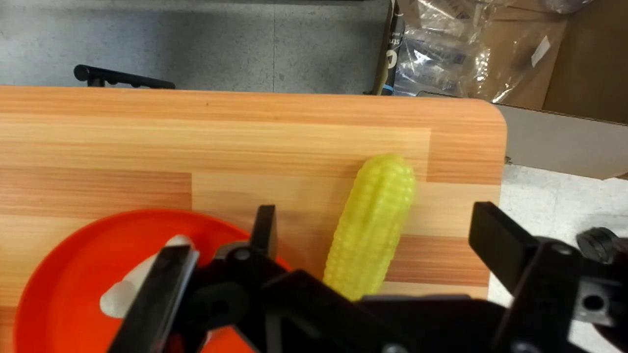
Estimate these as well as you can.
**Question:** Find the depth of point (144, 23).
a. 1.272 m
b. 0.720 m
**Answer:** b.

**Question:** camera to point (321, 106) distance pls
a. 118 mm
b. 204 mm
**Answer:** b.

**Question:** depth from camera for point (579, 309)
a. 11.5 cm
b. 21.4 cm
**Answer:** a.

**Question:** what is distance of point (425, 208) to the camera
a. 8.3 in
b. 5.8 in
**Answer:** a.

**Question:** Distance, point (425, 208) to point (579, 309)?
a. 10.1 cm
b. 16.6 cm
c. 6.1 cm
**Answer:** a.

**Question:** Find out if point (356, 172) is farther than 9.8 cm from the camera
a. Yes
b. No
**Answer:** a.

